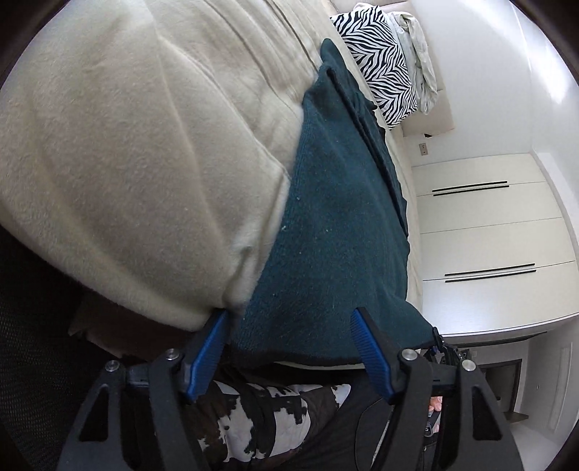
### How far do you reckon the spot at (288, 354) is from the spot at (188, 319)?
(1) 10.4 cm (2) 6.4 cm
2

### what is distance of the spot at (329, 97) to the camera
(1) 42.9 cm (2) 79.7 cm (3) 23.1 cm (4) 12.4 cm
3

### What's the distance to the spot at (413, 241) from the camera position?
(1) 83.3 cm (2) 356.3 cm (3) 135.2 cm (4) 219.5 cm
1

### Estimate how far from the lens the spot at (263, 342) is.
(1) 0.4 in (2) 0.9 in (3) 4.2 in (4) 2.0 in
3

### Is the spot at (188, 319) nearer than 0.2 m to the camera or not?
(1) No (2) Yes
2

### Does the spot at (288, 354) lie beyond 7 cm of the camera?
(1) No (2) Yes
2

